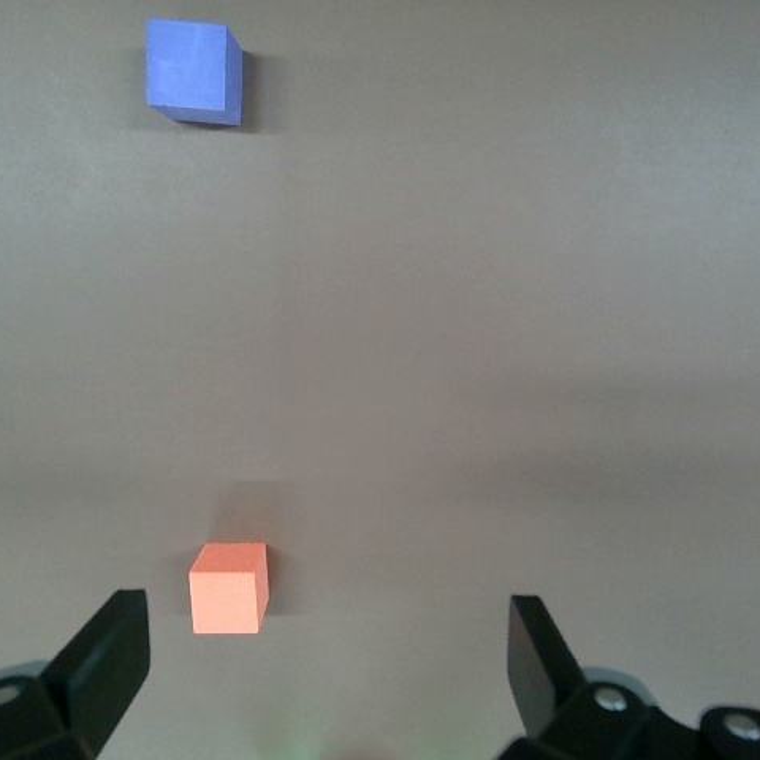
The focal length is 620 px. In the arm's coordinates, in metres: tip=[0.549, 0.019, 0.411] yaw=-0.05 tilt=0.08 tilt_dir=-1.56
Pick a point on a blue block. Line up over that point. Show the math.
Blue block: at (192, 56)
Going straight down, the gripper lands at: (355, 358)
Error right in the image ≈ -0.117 m
Error up in the image ≈ 0.241 m
Image right, in the arm's axes = (cos(yaw), sin(yaw)) = (cos(-0.05), sin(-0.05)) = (0.999, -0.050)
Image up, in the arm's axes = (-sin(yaw), cos(yaw)) = (0.050, 0.999)
Move = error right × image right + error up × image up = -0.117 × (0.999, -0.050) + 0.241 × (0.050, 0.999) = (-0.105, 0.247) m
Target = tip + move = (0.549, 0.019) + (-0.105, 0.247) = (0.444, 0.266) m
Length of the move = √((-0.105)² + 0.247²) = 0.268 m
Lined up to begin with (within 0.02 m)? 0.268 ≥ 0.02, so no
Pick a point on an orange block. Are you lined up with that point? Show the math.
Orange block: at (228, 577)
Going straight down, the gripper lands at: (355, 358)
Error right in the image ≈ -0.119 m
Error up in the image ≈ -0.192 m
Image right, in the arm's axes = (cos(yaw), sin(yaw)) = (cos(-0.05), sin(-0.05)) = (0.999, -0.050)
Image up, in the arm's axes = (-sin(yaw), cos(yaw)) = (0.050, 0.999)
Move = error right × image right + error up × image up = -0.119 × (0.999, -0.050) + (-0.192) × (0.050, 0.999) = (-0.128, -0.186) m
Target = tip + move = (0.549, 0.019) + (-0.128, -0.186) = (0.421, -0.167) m
Length of the move = √((-0.128)² + (-0.186)²) = 0.226 m
Lined up (within 0.02 m)? 0.226 ≥ 0.02, so no
